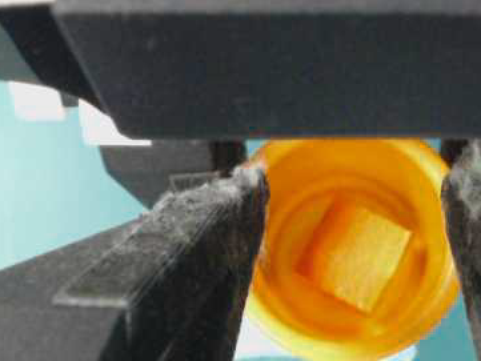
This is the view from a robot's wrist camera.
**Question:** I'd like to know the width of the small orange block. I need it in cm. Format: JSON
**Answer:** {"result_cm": 2.3}

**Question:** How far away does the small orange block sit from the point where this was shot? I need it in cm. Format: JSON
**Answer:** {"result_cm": 21.9}

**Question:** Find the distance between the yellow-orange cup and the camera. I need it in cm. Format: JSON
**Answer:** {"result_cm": 21.7}

